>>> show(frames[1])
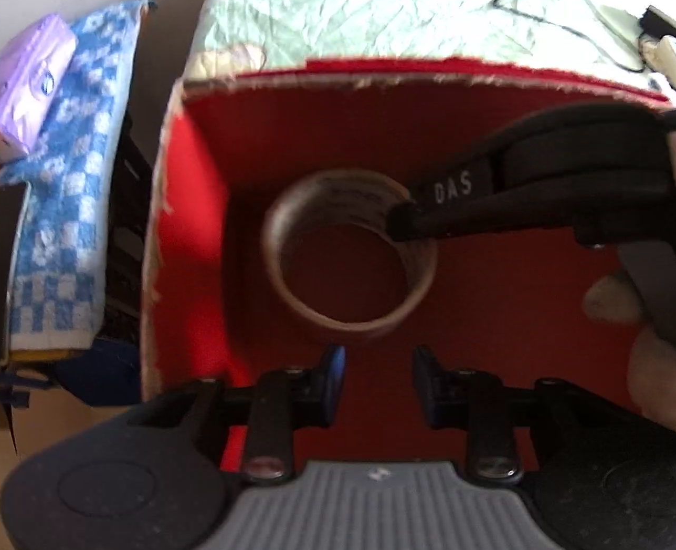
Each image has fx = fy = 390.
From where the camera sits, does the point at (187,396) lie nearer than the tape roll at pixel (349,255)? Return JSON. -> {"answer": true}
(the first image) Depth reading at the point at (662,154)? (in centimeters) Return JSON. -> {"answer_cm": 5.8}
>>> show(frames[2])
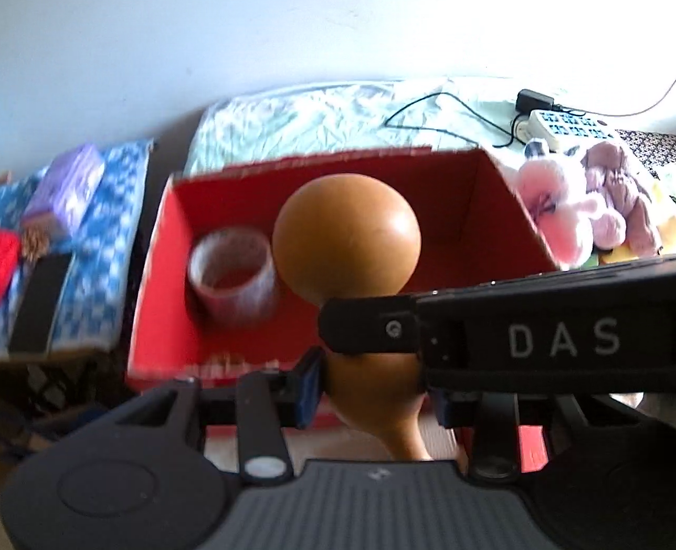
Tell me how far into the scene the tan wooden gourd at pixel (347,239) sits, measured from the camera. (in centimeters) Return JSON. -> {"answer_cm": 12.7}
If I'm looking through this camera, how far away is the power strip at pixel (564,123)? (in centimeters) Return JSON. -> {"answer_cm": 55.0}
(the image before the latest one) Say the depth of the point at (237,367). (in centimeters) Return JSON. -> {"answer_cm": 19.1}
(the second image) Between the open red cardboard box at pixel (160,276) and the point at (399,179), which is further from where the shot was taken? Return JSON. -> {"answer": "point at (399,179)"}
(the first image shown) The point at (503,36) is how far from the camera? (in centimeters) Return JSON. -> {"answer_cm": 32.1}
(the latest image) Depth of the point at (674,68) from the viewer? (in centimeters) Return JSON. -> {"answer_cm": 66.5}
